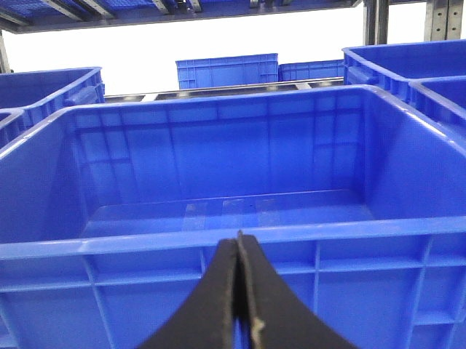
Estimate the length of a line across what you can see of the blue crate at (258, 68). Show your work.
True size: about 42.1 cm
Edge pixels: (178, 75), (277, 67)
Size in pixels = sqrt((277 - 178)^2 + (75 - 67)^2) = 99 px
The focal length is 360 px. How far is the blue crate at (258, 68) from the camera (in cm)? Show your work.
Distance from the camera = focal length * true size / size in pixels = 360 * 42.1 / 99 = 153.1 cm
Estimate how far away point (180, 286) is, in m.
0.224
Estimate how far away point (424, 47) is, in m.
0.791
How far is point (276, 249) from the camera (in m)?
0.215
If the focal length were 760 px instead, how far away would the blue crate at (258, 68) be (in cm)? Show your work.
Distance from the camera = focal length * true size / size in pixels = 760 * 42.1 / 99 = 323.2 cm
